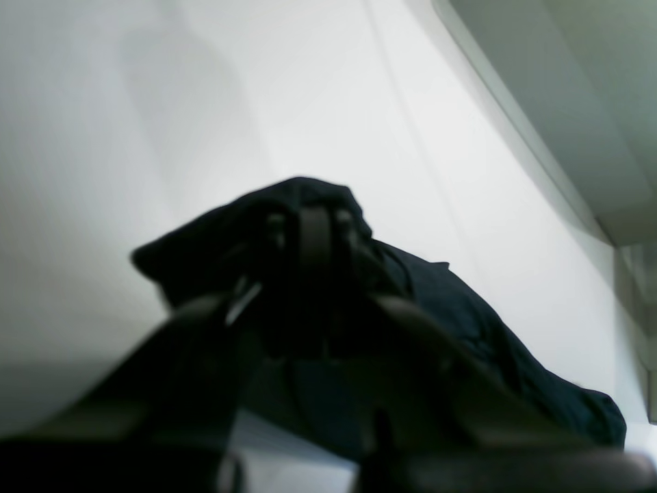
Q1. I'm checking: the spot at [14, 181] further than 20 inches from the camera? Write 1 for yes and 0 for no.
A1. 0

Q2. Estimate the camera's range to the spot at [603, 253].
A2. about 30.5 inches

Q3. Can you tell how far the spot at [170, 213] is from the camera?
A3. about 10.1 inches

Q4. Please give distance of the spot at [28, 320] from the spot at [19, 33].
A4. about 7.4 inches

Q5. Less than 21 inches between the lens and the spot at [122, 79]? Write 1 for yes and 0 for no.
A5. 1

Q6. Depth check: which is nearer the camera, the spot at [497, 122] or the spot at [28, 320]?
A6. the spot at [28, 320]

